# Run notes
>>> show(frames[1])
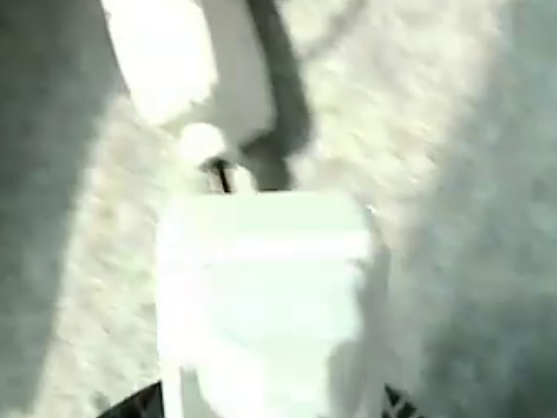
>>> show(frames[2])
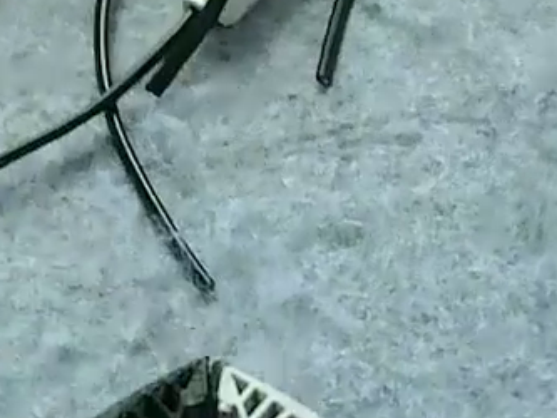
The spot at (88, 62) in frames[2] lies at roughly 21.7 centimetres from the camera.
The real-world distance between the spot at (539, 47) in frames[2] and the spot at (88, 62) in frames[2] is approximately 12.5 centimetres.
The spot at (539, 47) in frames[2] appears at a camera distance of 21.7 centimetres.
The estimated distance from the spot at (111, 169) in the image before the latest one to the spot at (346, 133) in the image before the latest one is 6.5 centimetres.
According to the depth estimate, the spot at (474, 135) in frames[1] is 13.9 centimetres from the camera.
